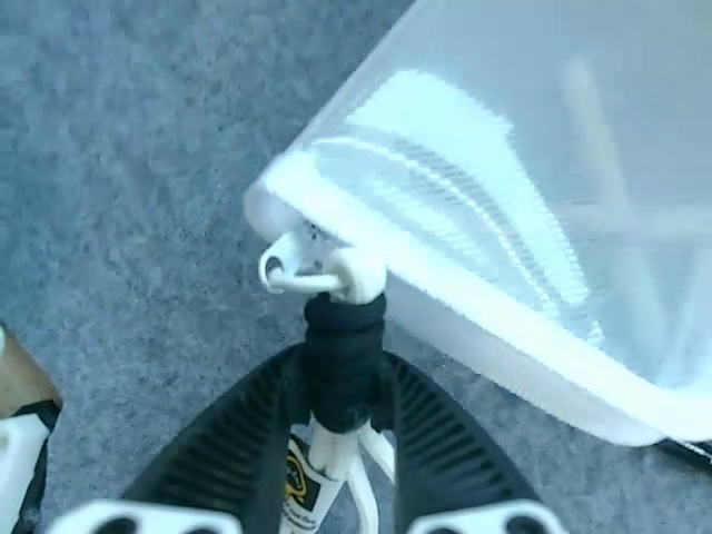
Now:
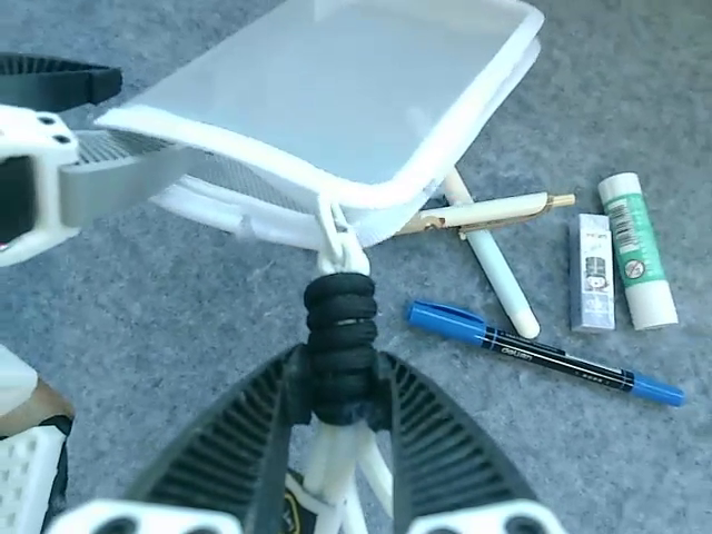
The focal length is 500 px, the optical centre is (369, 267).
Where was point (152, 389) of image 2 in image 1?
[164, 388]
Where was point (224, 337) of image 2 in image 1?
[262, 334]
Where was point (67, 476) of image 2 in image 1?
[44, 483]
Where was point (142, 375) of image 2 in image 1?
[153, 366]
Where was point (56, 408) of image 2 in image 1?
[41, 390]
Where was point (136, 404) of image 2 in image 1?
[140, 403]
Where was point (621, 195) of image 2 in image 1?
out of view
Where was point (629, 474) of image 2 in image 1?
out of view
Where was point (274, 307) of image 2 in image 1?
hidden
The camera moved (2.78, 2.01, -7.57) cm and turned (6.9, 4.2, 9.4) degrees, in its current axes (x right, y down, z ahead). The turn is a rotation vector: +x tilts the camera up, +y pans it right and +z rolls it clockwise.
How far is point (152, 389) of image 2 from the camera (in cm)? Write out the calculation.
Match in image 1: (164, 388)
Lens distortion: small
With the camera's turn undone = (164, 388) rotated by (-6.9, -4.2, -9.4) degrees = (140, 497)
Shift in y = 497 - 389 = 108 px
Pixels from centre = 497 - 267 = 230 px
Depth = (focal length × move down - pixels from centre × move ahead) / shift = (500 × 2.01 - 230 × (-7.57)) / 108 = (1005 - (-1741.1)) / 108 = 2746.1 / 108 = 25.4 cm
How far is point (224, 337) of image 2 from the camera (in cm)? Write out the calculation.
Match in image 1: (262, 334)
Lens distortion: small
With the camera's turn undone = (262, 334) rotated by (-6.9, -4.2, -9.4) degrees = (238, 419)
Shift in y = 419 - 337 = 82 px
Pixels from centre = 419 - 267 = 152 px
Depth = (focal length × move down - pixels from centre × move ahead) / shift = (500 × 2.01 - 152 × (-7.57)) / 82 = (1005 - (-1150.64)) / 82 = 2155.64 / 82 = 26.3 cm
